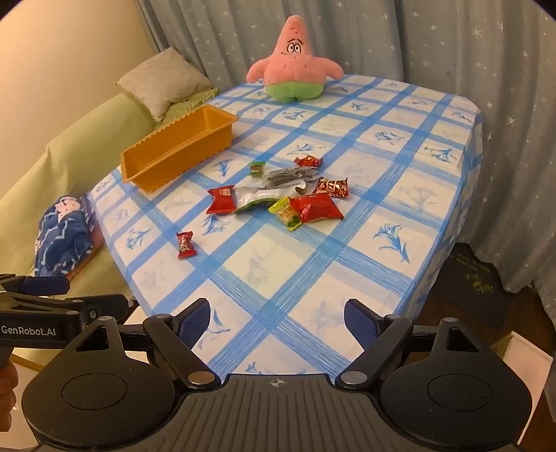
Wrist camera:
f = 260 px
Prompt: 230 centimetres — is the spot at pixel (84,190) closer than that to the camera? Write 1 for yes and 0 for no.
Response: 1

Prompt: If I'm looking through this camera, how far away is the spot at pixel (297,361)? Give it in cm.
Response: That's 24.0 centimetres.

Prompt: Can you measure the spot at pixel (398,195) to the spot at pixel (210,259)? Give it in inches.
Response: ~11.3 inches

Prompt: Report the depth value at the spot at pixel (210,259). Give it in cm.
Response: Depth: 35.4 centimetres.

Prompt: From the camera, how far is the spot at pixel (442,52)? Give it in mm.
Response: Maybe 514 millimetres.

